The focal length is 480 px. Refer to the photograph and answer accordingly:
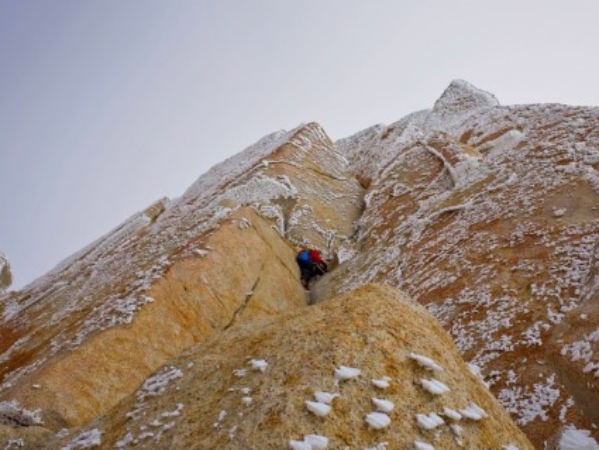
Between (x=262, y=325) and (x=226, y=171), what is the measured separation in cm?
3260

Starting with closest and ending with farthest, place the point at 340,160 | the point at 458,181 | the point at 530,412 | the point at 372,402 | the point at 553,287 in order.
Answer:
the point at 372,402, the point at 530,412, the point at 553,287, the point at 458,181, the point at 340,160

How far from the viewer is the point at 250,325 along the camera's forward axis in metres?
8.46

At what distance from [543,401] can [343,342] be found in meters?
5.87

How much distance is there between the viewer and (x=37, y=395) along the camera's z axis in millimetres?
12761

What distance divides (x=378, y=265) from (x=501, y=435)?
15.0 metres

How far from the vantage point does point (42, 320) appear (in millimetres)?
23347

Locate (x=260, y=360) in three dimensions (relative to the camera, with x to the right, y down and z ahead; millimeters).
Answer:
(-510, 1803, 6608)

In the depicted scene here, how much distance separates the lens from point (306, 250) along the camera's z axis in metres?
23.6

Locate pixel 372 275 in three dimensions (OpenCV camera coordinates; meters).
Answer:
(3.11, 2.12, 20.09)

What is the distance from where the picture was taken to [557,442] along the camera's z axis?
23.5 feet

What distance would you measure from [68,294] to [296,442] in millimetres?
25334

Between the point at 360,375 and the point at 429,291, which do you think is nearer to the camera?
the point at 360,375

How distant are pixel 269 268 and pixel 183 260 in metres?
4.07

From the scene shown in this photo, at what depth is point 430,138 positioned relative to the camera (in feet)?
104

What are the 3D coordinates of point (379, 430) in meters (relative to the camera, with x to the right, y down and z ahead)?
(0.88, 2.22, 5.27)

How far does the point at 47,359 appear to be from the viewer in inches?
602

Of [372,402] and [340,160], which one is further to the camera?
[340,160]

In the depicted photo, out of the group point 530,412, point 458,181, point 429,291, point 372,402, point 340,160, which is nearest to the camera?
point 372,402

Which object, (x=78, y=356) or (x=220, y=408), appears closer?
(x=220, y=408)

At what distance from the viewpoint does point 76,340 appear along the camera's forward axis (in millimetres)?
15416

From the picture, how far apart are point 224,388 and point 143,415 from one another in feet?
4.49

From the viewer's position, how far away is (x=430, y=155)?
1158 inches
